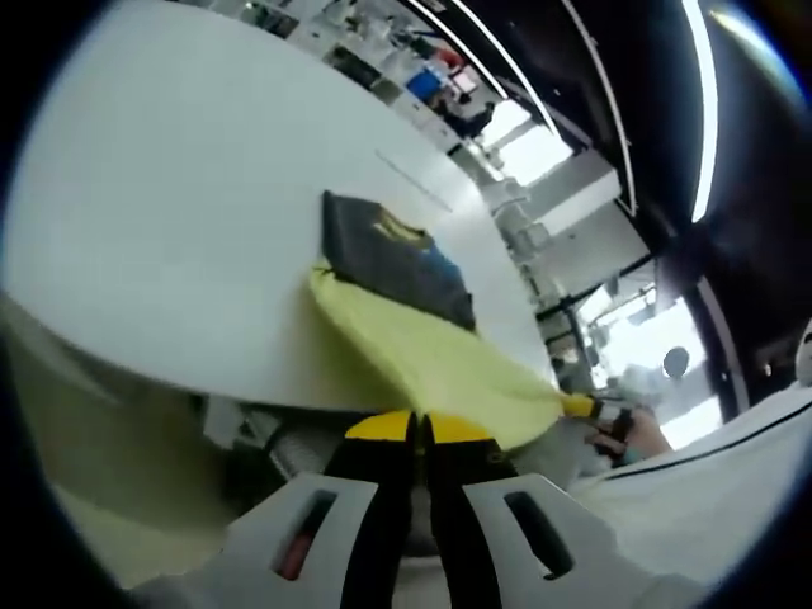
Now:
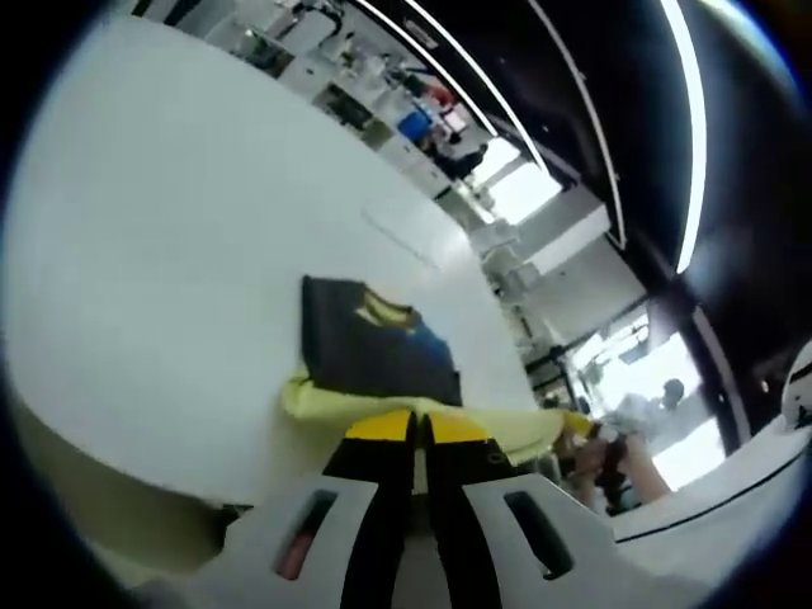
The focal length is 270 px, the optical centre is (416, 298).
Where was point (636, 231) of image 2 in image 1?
[646, 201]
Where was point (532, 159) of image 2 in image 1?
[543, 122]
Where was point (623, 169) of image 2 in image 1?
[634, 136]
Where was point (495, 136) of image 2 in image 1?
[505, 98]
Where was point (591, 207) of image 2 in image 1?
[602, 171]
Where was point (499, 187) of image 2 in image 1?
[509, 148]
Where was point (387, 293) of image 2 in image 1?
[402, 217]
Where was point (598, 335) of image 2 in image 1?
[606, 290]
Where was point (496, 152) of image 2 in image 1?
[505, 115]
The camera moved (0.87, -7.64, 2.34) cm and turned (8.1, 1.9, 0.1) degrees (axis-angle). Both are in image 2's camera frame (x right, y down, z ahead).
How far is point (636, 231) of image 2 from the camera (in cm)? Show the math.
Match in image 1: (646, 201)
Lens distortion: too large to triangulate
Estimated depth ~ 322.6 cm
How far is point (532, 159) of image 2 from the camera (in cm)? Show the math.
Match in image 1: (543, 122)
Lens distortion: too large to triangulate
Estimated depth ~ 633.6 cm
